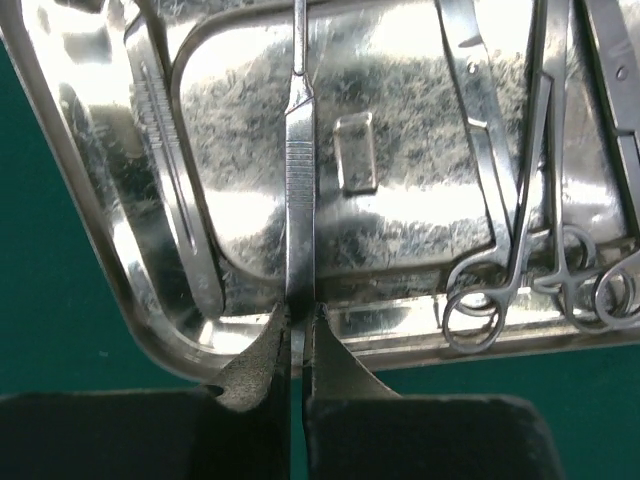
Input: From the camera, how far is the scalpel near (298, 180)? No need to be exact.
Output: 13 centimeters
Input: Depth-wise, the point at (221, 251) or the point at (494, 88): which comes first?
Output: the point at (494, 88)
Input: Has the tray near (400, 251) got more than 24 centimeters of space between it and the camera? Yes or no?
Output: no
